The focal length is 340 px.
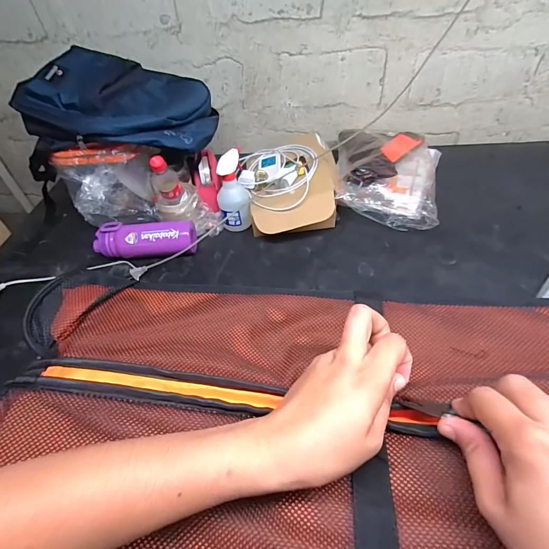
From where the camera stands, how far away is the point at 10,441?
241mm

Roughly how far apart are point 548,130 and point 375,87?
1.827ft

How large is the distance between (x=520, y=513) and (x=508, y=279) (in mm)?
651

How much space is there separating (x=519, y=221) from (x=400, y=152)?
0.333m

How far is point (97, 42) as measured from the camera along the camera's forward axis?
0.978 metres

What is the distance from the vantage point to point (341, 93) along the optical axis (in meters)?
1.028

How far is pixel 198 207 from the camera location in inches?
32.79

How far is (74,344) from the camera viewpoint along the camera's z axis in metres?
0.309

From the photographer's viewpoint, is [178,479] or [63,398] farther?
[63,398]

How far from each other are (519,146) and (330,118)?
585 millimetres

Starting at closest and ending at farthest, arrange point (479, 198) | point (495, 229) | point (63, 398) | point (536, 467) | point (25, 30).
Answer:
point (536, 467) < point (63, 398) < point (495, 229) < point (479, 198) < point (25, 30)

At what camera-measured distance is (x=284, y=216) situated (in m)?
0.783

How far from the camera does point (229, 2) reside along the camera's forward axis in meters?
0.899

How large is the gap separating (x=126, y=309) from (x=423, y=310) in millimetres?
291

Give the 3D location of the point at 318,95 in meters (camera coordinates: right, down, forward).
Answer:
(0.135, -0.547, 1.038)

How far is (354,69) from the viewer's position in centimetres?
98.0

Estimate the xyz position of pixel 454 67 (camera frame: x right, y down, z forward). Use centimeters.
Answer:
(50.2, -57.9, 95.0)

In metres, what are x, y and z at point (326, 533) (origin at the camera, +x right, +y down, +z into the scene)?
(0.032, 0.161, 0.211)

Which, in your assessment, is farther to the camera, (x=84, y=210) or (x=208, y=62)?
(x=208, y=62)

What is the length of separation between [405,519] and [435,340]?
0.144 m

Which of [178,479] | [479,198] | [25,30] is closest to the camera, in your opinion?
[178,479]

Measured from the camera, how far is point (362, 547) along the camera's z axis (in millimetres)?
203
